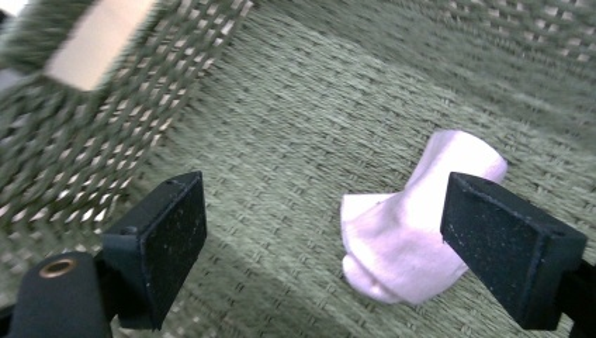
I need to know: is the woven basket at pixel column 295, row 120 over 13 centimeters from the camera?
[A] Yes
[B] No
Answer:
[A]
I need to know: is the pale pink sock at pixel column 411, row 238 over 8 centimeters from the camera?
[A] No
[B] Yes
Answer:
[B]
I need to know: is the spot at column 55, row 40 over 10 centimeters from the camera?
[A] No
[B] Yes
Answer:
[B]
I need to know: is the spot at column 315, row 131 over 14 centimeters from the camera?
[A] No
[B] Yes
Answer:
[B]
I need to know: is the spot at column 315, row 180 over 10 centimeters from the camera?
[A] No
[B] Yes
Answer:
[B]
